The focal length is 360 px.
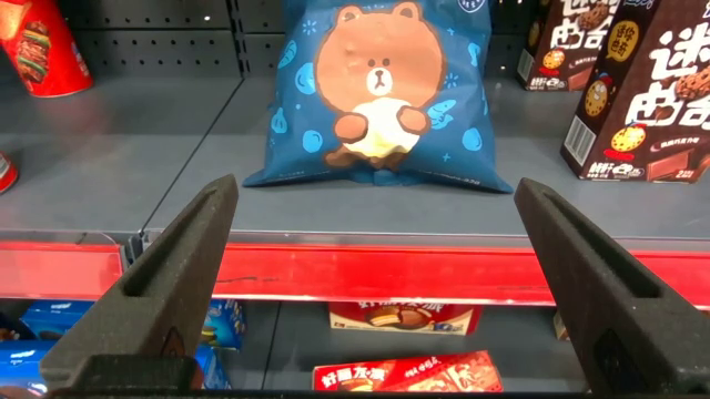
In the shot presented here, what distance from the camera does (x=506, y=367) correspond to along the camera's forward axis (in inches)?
23.08

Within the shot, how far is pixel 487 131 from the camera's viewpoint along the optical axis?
25.4cm

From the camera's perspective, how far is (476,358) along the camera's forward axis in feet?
1.602

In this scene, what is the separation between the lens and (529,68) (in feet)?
1.380

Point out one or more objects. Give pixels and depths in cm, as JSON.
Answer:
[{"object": "red price rail", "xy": [366, 275], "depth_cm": 24.5}, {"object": "blue bear-printed chip bag", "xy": [372, 90], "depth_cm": 23.8}]

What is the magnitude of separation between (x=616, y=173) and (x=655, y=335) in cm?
26.6

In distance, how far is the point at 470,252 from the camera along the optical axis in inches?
9.40

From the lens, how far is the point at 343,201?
270mm

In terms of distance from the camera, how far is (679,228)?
244mm

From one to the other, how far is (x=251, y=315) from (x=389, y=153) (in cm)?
52.3

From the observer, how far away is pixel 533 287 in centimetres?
24.3

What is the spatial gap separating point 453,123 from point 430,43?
0.054 meters

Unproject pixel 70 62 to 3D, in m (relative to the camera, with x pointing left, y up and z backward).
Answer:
(0.325, 0.157, -0.413)

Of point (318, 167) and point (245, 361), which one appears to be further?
point (245, 361)

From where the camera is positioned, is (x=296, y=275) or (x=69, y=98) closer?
(x=296, y=275)

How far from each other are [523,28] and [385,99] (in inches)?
11.76

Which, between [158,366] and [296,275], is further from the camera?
[296,275]

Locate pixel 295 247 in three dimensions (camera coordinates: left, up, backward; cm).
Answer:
(3.9, -3.3, -24.3)
